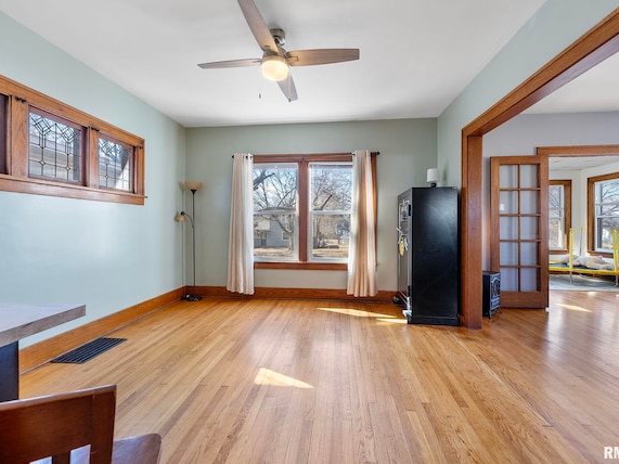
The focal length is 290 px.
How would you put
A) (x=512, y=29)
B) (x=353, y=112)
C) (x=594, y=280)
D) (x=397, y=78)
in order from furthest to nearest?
(x=594, y=280)
(x=353, y=112)
(x=397, y=78)
(x=512, y=29)

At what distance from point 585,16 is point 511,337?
2.72m

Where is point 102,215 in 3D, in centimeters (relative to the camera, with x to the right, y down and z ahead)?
(-215, -17, 303)

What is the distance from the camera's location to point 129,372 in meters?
2.24

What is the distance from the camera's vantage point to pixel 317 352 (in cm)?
262

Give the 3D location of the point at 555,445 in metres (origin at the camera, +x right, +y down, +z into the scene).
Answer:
(1.29, 1.11, 1.53)

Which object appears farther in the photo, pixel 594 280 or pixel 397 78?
pixel 594 280

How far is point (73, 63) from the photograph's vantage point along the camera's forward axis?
269 centimetres

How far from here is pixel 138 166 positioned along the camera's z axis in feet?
11.9

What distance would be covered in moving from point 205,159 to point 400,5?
11.3 feet

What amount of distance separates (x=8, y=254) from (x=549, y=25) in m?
4.15

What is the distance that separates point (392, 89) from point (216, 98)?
2078mm

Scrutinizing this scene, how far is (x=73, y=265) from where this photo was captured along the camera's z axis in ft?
8.79

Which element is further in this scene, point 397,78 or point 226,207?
point 226,207

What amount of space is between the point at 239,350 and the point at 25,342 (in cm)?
161

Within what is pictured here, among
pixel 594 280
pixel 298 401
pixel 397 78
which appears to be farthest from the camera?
pixel 594 280

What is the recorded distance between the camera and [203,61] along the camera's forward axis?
2773 millimetres

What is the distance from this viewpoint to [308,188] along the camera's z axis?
177 inches

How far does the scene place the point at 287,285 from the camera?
4.53 m

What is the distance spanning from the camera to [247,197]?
440 centimetres

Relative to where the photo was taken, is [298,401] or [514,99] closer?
[298,401]

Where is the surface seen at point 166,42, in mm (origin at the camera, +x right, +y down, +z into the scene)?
(-1211, -1598, 2472)

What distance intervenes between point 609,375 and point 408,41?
10.1ft
